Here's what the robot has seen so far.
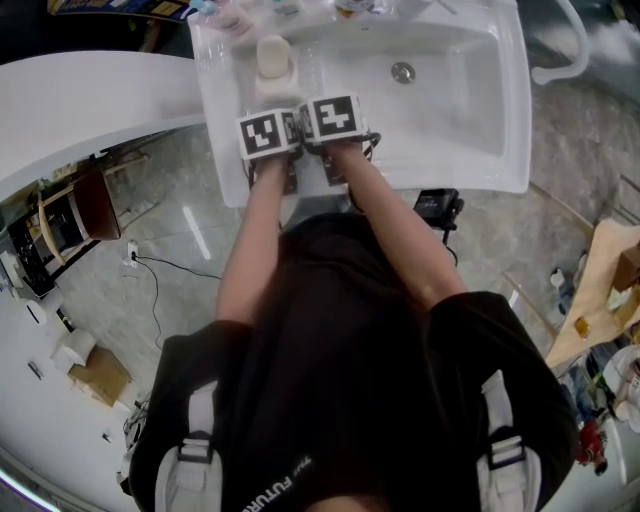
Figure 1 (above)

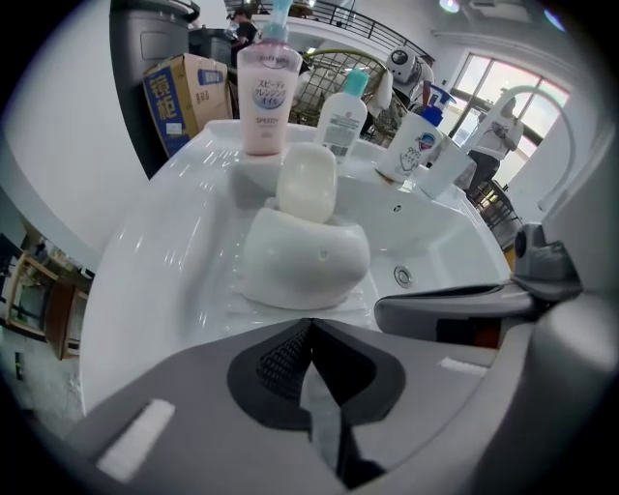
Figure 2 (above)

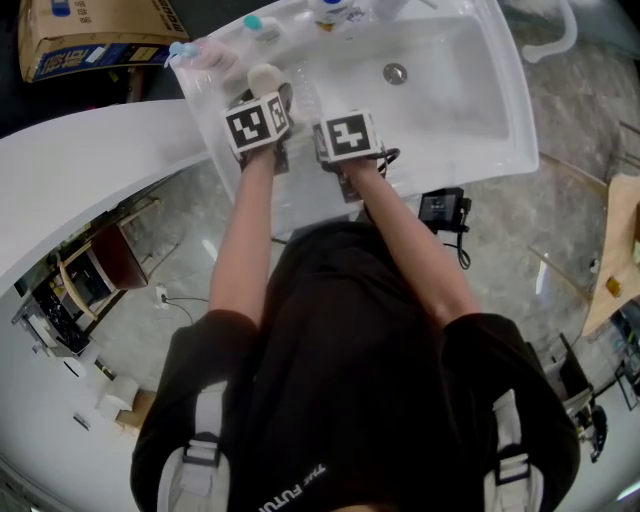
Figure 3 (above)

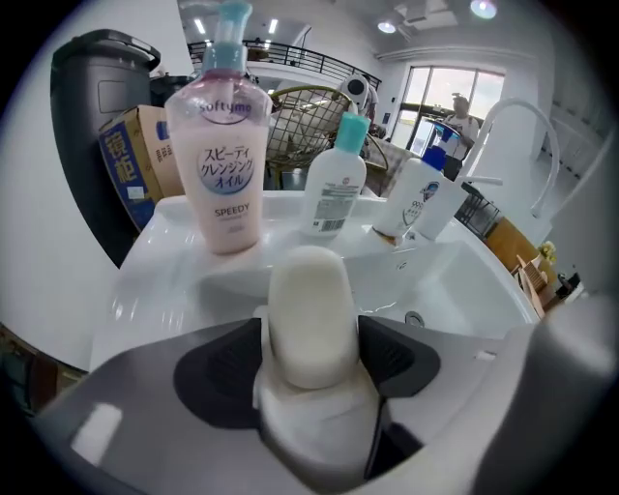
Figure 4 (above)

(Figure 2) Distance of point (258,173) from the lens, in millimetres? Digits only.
179
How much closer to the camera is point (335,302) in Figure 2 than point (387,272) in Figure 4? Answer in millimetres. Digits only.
88
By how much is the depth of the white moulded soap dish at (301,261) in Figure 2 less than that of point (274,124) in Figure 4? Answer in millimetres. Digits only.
290
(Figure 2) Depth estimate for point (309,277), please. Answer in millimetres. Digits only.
95
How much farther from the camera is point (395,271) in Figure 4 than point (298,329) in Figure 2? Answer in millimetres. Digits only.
138
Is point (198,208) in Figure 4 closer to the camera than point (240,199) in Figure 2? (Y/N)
Y
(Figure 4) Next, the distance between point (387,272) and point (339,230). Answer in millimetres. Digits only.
112
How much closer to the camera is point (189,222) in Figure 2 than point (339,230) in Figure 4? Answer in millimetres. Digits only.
80
